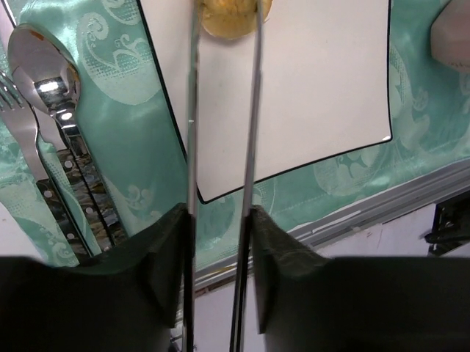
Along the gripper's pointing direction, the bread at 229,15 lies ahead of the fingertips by 126 mm.
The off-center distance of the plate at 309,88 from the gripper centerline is 78 mm to the right.
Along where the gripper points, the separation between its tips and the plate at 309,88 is 154 mm.
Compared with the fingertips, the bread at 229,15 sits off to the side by 4 mm to the right.
